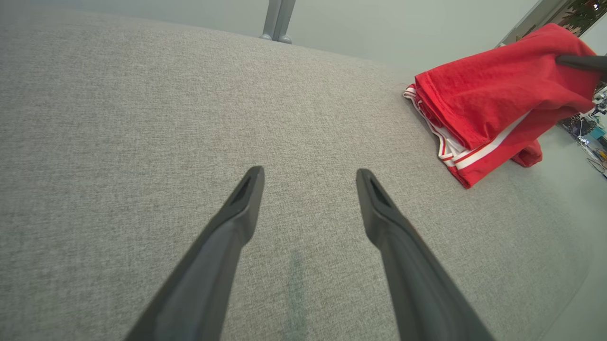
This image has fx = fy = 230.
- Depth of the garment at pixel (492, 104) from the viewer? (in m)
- The photo places the garment at pixel (492, 104) at a depth of 0.282 metres.
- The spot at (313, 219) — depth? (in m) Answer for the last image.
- The depth of the spot at (313, 219) is 0.171 metres.
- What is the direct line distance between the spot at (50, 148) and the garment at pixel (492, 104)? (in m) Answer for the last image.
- The straight-line distance between the spot at (50, 148) and the garment at pixel (492, 104) is 0.423 metres.
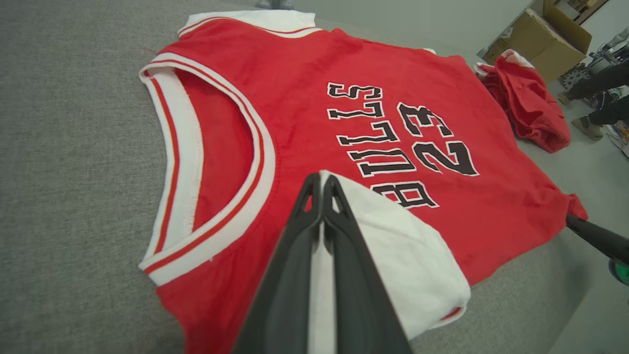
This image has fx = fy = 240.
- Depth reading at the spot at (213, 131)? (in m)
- The spot at (213, 131) lies at roughly 0.157 metres from the camera.
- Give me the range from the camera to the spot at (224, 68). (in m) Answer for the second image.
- The distance from the camera to the spot at (224, 68) is 0.178 metres.
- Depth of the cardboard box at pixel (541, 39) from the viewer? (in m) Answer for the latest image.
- The cardboard box at pixel (541, 39) lies at roughly 0.819 metres from the camera.
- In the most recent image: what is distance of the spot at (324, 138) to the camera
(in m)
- Measured from the camera, the spot at (324, 138) is 0.188 metres away.
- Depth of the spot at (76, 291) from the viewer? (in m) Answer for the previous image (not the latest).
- From the lens, the spot at (76, 291) is about 0.104 metres away.
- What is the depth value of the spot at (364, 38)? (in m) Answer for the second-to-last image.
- The spot at (364, 38) sits 0.694 metres from the camera.
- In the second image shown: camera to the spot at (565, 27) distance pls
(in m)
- The spot at (565, 27) appears at a camera distance of 0.903 metres.
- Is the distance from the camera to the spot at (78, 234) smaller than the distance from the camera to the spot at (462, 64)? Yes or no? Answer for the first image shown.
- yes
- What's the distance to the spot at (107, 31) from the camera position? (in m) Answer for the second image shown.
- The camera sees the spot at (107, 31) at a depth of 0.177 metres.
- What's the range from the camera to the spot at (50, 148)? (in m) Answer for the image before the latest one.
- The distance between the camera and the spot at (50, 148) comes out to 0.133 metres.
